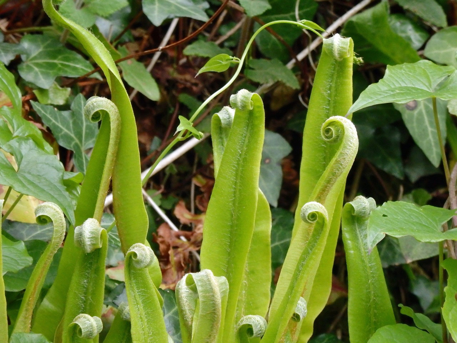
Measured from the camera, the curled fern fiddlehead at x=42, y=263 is 17.6 inches away.
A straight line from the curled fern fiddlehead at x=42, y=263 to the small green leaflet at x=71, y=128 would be 7.7 inches long.
